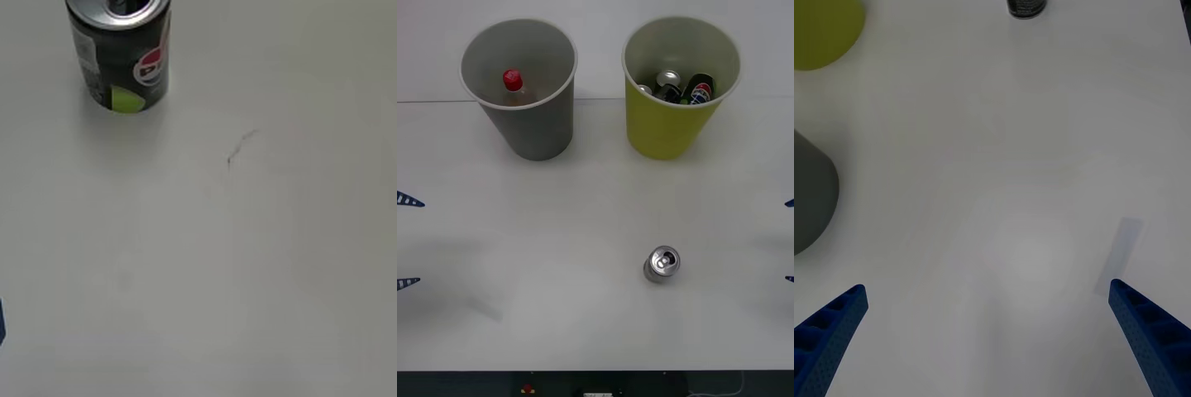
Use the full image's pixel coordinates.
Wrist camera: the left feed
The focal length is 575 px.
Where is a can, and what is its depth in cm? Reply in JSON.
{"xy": [118, 28], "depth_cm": 26.5}
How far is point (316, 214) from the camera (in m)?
0.345
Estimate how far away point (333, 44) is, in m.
0.390
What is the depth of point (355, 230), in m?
0.344
